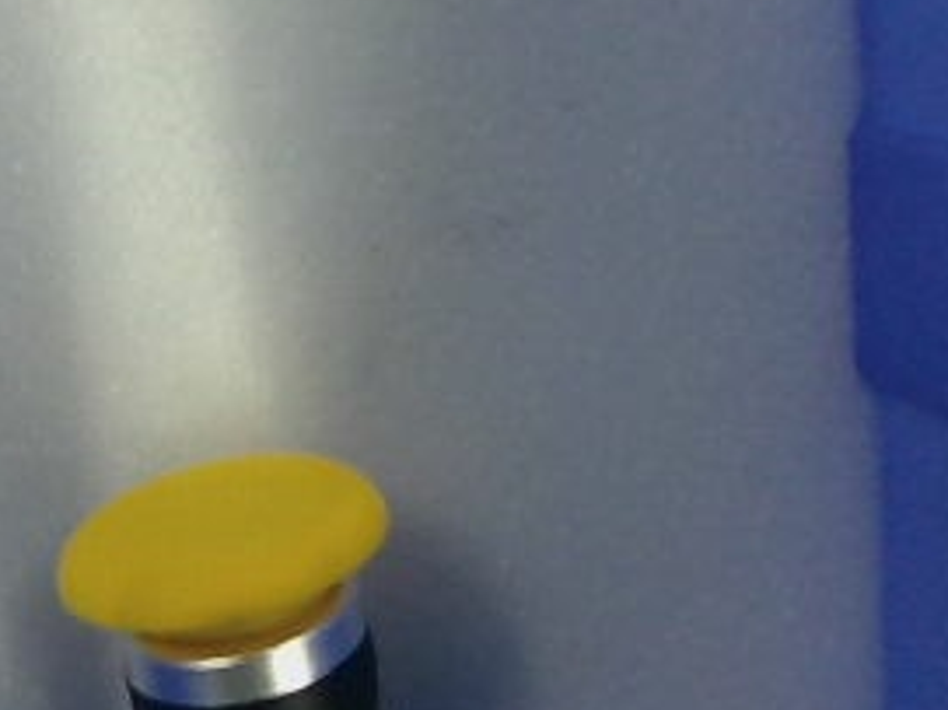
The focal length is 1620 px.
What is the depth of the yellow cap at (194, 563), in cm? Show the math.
Real span ≈ 3.9 cm
Edge pixels: (61, 597), (387, 516)
Span in pixels = √((387 − 61)² + (597 − 516)²) = 336 px
Distance = focal length × real span ÷ span in pixels = 1620 × 3.9 ÷ 336 = 18.8 cm
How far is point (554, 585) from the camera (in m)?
0.214
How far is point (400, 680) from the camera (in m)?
0.215
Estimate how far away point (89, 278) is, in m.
0.205
